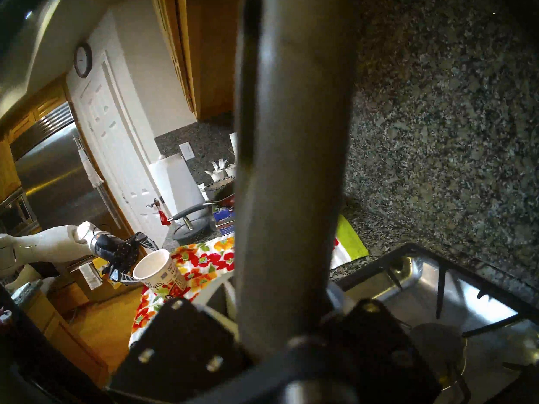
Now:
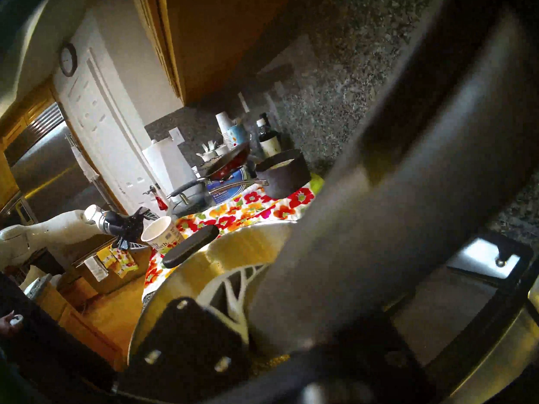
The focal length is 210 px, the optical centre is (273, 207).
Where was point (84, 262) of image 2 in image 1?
[79, 268]
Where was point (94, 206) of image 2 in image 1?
[88, 224]
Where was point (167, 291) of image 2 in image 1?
hidden
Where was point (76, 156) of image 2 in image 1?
[82, 159]
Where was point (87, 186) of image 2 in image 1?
[91, 190]
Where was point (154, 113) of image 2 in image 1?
[166, 125]
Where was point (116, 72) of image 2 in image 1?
[130, 79]
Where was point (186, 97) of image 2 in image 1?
[200, 112]
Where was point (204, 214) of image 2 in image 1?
[208, 246]
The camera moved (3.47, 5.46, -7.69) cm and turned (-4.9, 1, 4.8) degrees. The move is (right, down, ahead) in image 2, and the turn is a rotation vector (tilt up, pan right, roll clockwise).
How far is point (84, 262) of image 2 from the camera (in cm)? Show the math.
Match in image 1: (79, 268)
Lens distortion: too large to triangulate
Depth ≈ 202.9 cm
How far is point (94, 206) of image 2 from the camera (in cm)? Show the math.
Match in image 1: (88, 224)
Lens distortion: too large to triangulate
Depth ≈ 63.2 cm
